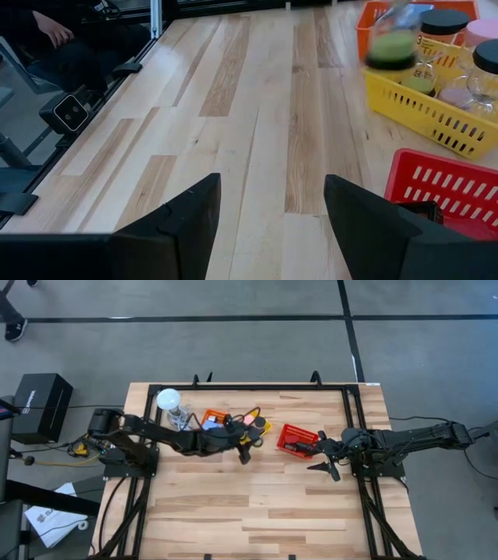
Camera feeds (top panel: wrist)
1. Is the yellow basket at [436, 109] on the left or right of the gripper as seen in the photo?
Right.
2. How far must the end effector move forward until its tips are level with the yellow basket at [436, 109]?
5.9 inches.
